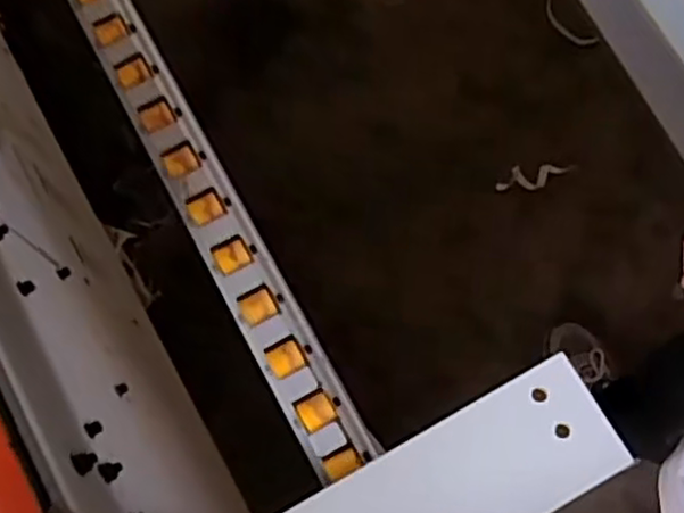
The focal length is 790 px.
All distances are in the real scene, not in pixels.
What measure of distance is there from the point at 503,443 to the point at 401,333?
3.192ft

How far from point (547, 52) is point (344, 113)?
0.455m

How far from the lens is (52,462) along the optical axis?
647mm

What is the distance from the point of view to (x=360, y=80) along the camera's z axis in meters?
1.754

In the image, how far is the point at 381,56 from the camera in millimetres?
1751

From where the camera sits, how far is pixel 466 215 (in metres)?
1.635

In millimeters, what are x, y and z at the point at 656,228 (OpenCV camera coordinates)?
(620, -57, 1516)

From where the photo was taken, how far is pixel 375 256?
1.613 meters

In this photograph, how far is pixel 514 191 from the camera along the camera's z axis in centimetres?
163.7

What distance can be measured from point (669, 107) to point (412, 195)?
0.586m

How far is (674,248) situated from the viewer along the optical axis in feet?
4.875

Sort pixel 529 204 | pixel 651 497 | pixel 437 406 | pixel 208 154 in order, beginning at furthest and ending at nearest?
pixel 529 204 → pixel 437 406 → pixel 651 497 → pixel 208 154

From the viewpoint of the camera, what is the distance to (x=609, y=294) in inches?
59.22

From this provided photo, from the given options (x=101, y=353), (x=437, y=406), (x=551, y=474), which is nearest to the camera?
(x=551, y=474)

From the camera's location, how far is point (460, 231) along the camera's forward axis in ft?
5.321

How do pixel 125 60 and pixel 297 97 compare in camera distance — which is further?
pixel 297 97

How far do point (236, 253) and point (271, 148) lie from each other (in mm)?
1072

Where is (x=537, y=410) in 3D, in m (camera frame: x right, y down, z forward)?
(0.147, 0.115, 0.572)

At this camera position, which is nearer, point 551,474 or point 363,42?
point 551,474

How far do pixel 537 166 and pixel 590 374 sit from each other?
47.9cm

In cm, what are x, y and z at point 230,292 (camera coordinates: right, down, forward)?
(-8.9, 3.2, 66.3)

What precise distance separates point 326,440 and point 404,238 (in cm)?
104.5

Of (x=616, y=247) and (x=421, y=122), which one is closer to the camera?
(x=616, y=247)
